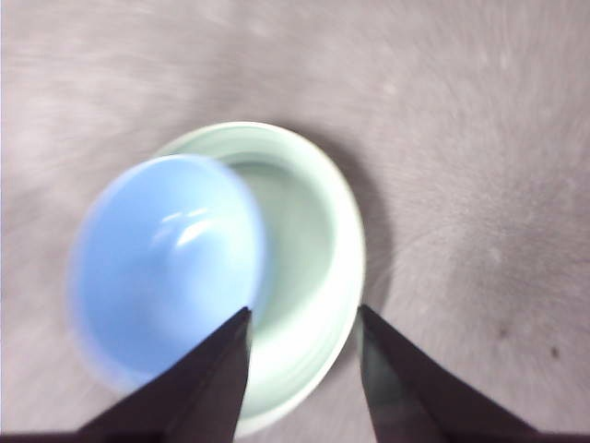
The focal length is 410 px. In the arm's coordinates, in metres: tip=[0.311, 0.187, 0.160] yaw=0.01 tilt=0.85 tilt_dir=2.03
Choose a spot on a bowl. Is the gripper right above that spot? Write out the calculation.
Bowl: pixel (158, 267)
Where the gripper would land: (405, 351)
Error right in the image ≈ -0.162 m
Error up in the image ≈ 0.058 m
Image right, in the arm's axes = (cos(yaw), sin(yaw)) = (cos(0.01), sin(0.01)) = (1.000, 0.010)
Image up, in the arm's axes = (-sin(yaw), cos(yaw)) = (-0.010, 1.000)
Move = error right · image right + error up · image up = -0.162 · (1.000, 0.010) + 0.058 · (-0.010, 1.000) = (-0.163, 0.056) m
Goal = tip + move = (0.311, 0.187) + (-0.163, 0.056) = (0.148, 0.243) m
Distance to move = √((-0.163)² + 0.056²) = 0.172 m
Lined up (within 0.02 m)? 0.172 ≥ 0.02, so no
